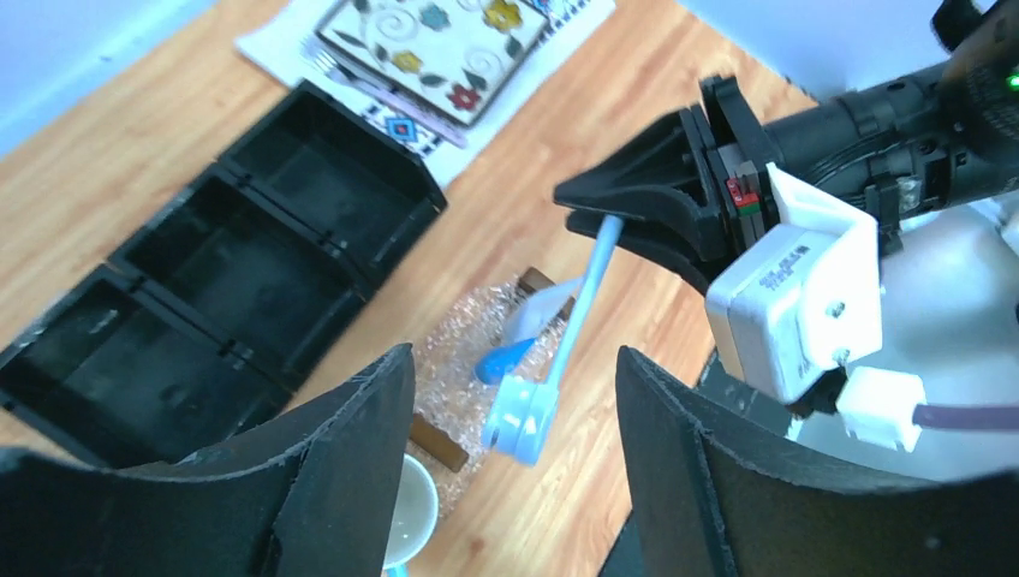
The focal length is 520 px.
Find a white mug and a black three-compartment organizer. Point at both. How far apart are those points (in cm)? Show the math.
White mug: pixel (415, 513), depth ≈ 40.8 cm
Black three-compartment organizer: pixel (167, 357), depth ≈ 47.4 cm
Difference across the image ≈ 26.7 cm
Depth difference = 47.4 - 40.8 = 6.6 cm
Distance = √(difference across the image² + depth difference²) = √(26.7² + 6.6²) = 27.5 cm
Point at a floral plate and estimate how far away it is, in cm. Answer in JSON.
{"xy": [447, 47], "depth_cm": 63.0}
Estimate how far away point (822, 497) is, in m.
0.049
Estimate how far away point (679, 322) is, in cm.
60.3
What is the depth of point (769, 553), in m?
0.060
